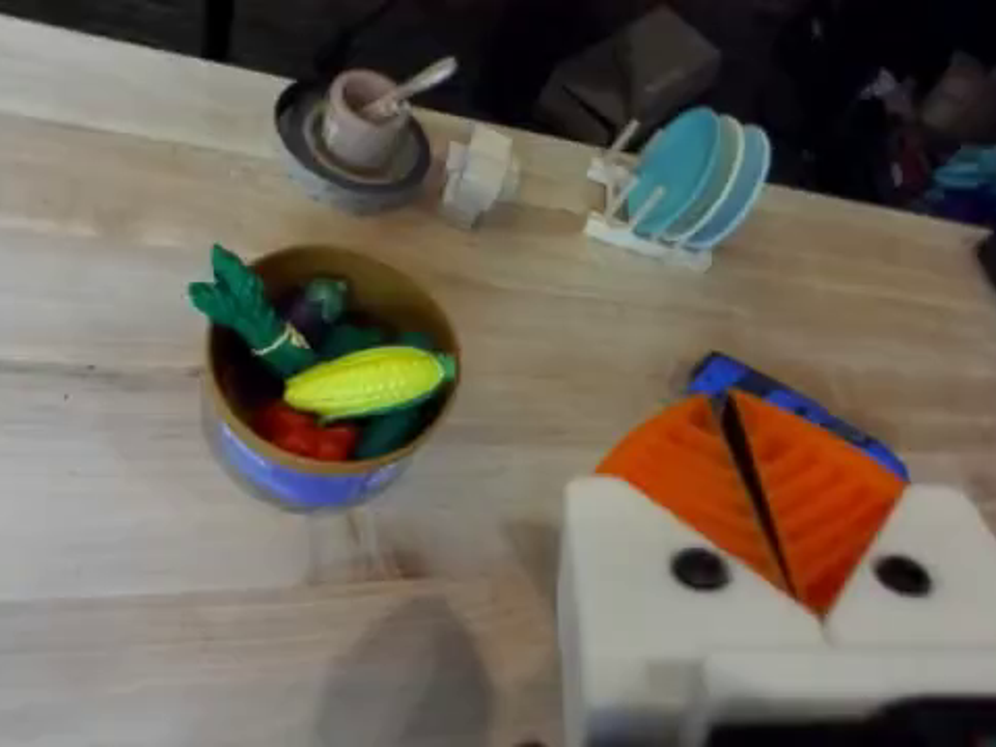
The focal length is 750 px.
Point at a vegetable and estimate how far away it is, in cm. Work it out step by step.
Location: (376, 380)
Edges: (362, 351), (378, 413)
Size in pixels = sqrt((378 - 362)**2 + (413 - 351)**2) = 64 px
Physical size ~ 3.6 cm
Distance = focal length * physical size / size in pixels = 750 * 3.6 / 64 = 42.2 cm
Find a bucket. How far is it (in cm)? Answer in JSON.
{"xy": [303, 484], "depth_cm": 41.6}
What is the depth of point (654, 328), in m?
0.658
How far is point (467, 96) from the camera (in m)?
2.039
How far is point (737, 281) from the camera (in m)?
0.729
